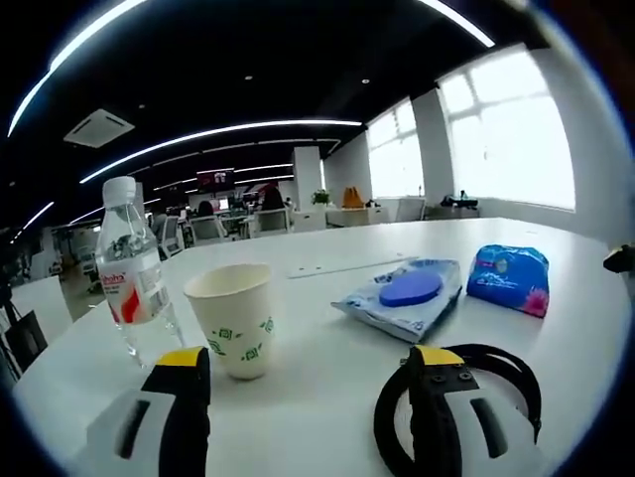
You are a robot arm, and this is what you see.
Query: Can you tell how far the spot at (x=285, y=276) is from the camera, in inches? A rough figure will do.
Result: 16 in
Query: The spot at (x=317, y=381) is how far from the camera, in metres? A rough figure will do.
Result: 0.14 m
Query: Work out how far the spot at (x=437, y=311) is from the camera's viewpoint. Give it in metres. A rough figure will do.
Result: 0.18 m
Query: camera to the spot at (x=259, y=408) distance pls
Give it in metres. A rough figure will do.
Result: 0.12 m
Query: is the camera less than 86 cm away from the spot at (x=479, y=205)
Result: No
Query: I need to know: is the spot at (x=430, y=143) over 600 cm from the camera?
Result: No
